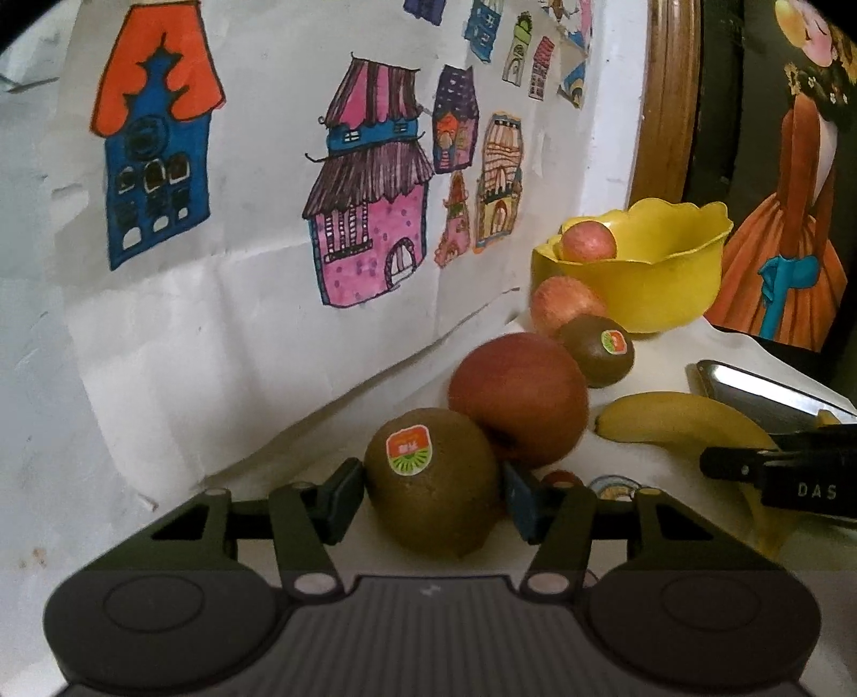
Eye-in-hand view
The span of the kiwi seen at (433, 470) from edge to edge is 1.9 in.
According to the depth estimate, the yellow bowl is 11.7 in from the camera.
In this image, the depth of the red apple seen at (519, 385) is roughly 7.0 in.
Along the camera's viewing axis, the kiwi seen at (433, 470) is 5.2 in out.
